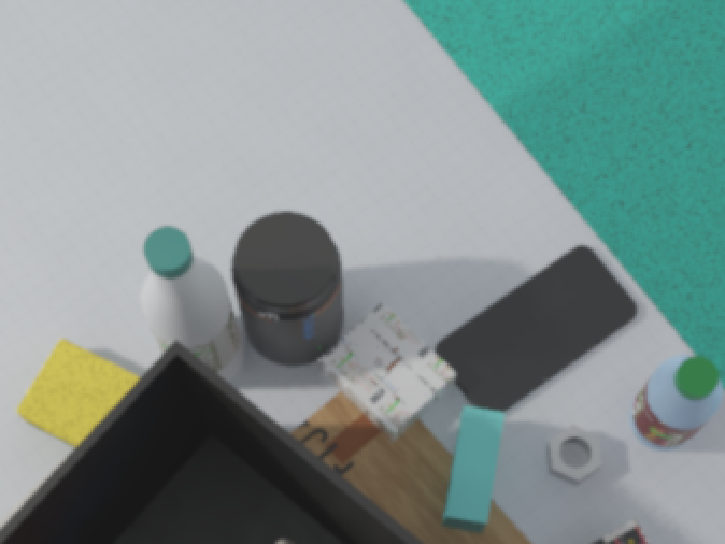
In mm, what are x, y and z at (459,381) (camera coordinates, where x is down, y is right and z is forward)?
(86, 76, 1092)

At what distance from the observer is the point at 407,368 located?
3.522 ft

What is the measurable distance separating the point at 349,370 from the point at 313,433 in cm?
5.8

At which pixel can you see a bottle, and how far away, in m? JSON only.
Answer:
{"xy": [676, 403], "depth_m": 0.991}

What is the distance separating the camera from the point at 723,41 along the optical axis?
2160 mm

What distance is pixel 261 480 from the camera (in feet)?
3.505

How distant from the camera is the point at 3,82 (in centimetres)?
118.9

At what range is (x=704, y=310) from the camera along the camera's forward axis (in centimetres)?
200.9

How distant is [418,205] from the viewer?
3.780ft

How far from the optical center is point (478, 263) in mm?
1135

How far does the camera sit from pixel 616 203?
2.066 m

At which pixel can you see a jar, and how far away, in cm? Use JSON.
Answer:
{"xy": [289, 287], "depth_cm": 97.7}

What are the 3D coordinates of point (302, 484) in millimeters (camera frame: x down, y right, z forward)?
(146, -41, 951)
